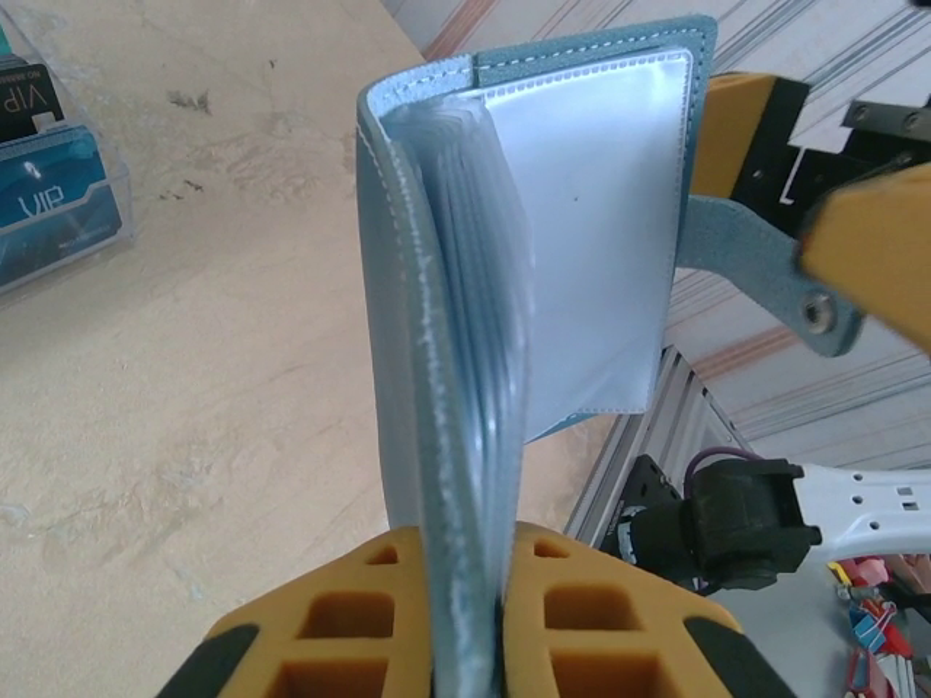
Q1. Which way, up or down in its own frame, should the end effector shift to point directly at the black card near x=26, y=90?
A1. Up.

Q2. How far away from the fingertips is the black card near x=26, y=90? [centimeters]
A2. ~31.8 cm.

